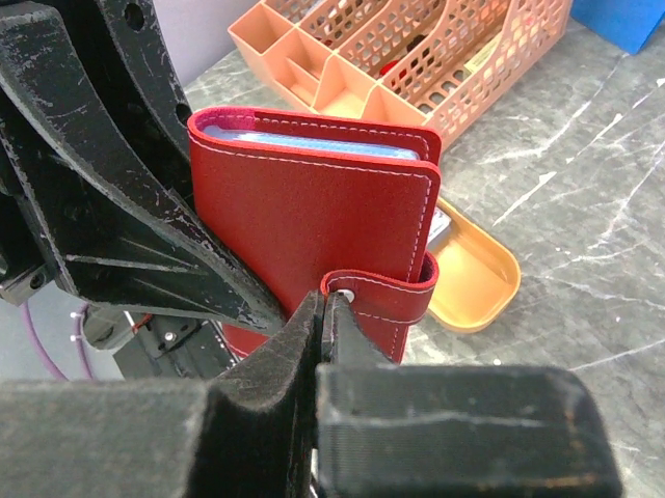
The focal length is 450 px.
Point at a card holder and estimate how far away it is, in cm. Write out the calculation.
Pixel: (318, 213)
Edge pixels: (201, 219), (425, 246)
Size in pixels = sqrt((425 - 201)**2 + (246 - 219)**2) = 226 px
Physical size ~ 7.1 cm
Distance from the camera = focal length * physical size / size in pixels = 450 * 7.1 / 226 = 14.1 cm
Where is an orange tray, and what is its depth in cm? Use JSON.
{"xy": [480, 275], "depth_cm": 50.7}
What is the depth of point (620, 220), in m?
0.499
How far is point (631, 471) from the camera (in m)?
0.412
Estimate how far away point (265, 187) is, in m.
0.133
